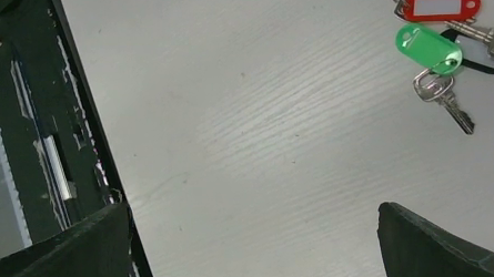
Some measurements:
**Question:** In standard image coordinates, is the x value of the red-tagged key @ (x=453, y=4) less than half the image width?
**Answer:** no

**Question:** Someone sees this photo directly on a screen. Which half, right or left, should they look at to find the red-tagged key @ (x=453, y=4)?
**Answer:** right

